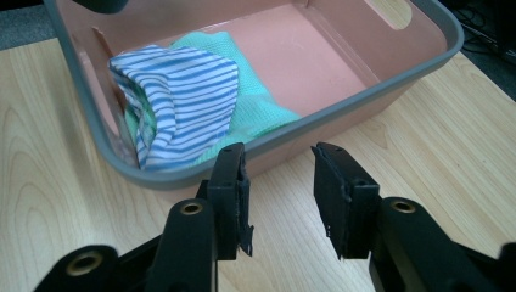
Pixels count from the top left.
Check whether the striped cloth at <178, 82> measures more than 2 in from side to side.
yes
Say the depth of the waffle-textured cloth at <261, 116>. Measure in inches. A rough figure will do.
around 8 in
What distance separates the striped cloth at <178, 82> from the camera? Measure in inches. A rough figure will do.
around 9 in
